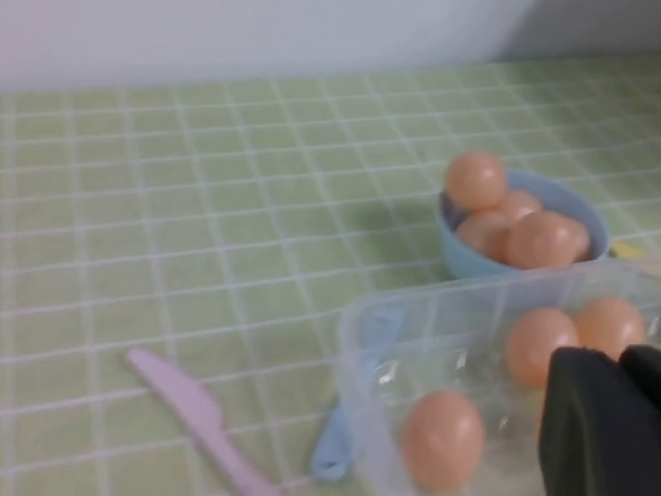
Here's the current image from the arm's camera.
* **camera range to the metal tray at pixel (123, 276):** can't see any metal tray
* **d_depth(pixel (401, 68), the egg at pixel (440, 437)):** 42.6cm
